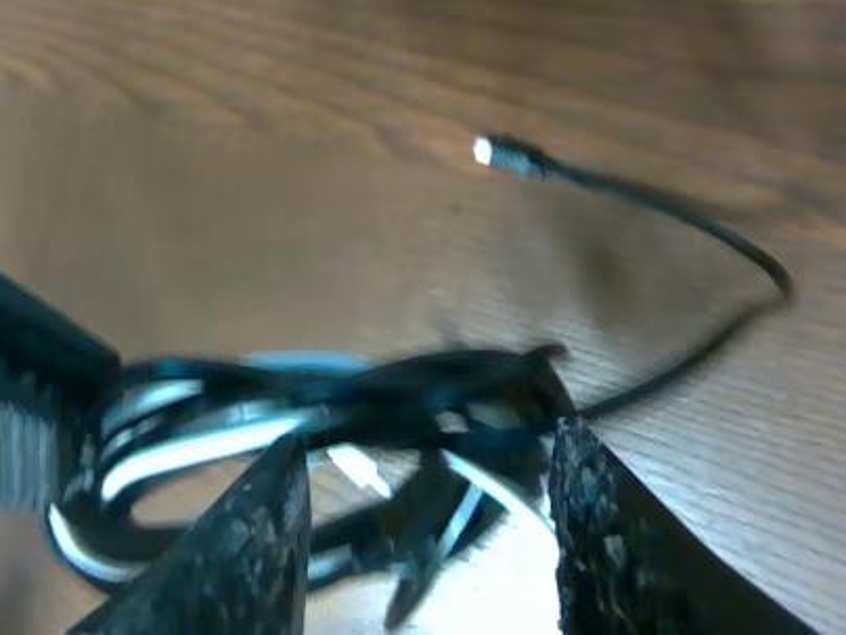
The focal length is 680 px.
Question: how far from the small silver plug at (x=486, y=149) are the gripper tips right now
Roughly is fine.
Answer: 20 cm.

